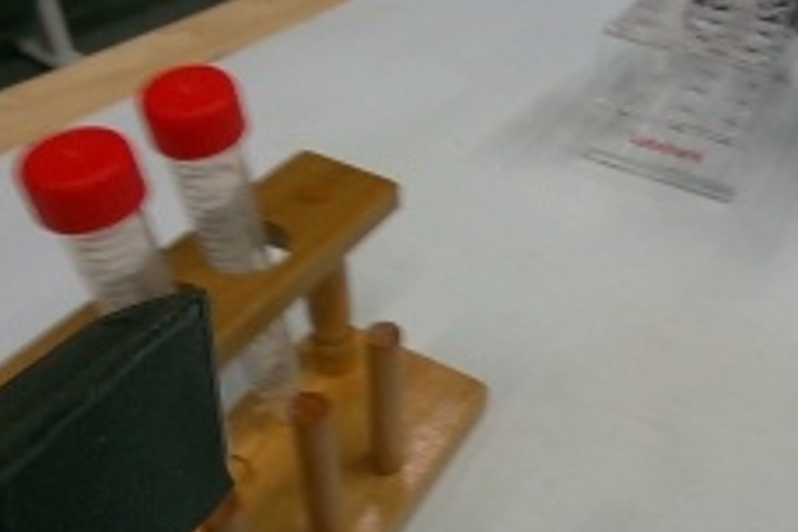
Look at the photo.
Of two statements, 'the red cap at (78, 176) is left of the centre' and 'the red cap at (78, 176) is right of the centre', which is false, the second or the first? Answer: the second
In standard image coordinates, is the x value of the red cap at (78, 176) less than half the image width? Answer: yes
